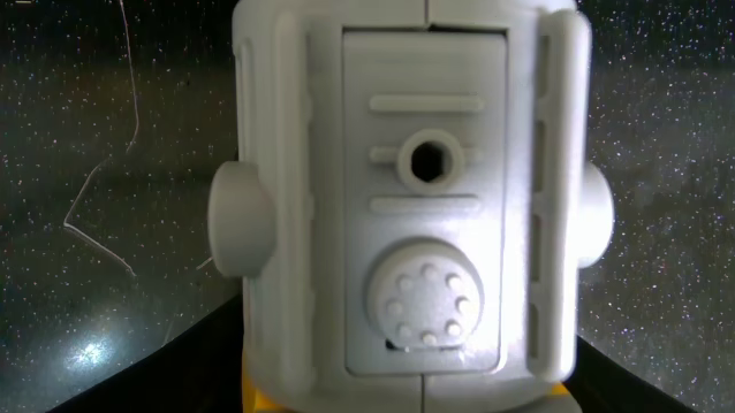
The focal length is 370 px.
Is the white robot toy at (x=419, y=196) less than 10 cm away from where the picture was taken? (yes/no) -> Yes
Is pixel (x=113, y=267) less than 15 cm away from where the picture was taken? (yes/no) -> Yes
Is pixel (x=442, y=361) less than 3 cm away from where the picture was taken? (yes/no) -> No
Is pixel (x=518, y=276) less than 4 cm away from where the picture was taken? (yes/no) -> No
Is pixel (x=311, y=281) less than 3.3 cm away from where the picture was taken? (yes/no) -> No
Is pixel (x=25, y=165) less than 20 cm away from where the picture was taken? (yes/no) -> Yes
